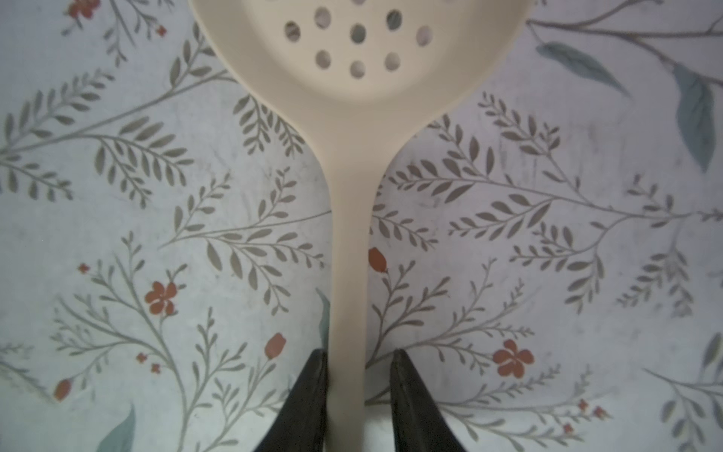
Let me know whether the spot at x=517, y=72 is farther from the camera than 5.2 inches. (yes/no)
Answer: no
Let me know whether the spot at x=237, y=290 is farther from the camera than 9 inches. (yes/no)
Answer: no
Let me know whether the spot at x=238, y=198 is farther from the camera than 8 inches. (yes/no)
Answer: no
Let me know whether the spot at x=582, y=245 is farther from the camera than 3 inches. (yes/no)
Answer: yes
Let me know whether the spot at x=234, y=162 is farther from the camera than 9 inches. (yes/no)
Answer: no
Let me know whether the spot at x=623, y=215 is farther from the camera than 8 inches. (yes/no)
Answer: no
